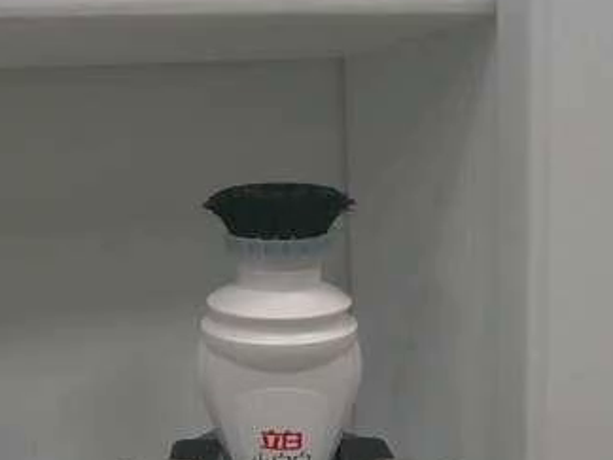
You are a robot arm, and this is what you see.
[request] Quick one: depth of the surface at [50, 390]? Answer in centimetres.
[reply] 24.6 cm
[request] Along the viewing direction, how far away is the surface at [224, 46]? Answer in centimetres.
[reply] 21.8 cm
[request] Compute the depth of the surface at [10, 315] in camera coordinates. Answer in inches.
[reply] 9.4 in
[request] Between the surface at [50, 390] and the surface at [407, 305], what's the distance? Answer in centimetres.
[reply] 12.4 cm
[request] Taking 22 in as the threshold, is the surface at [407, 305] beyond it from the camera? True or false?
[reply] false
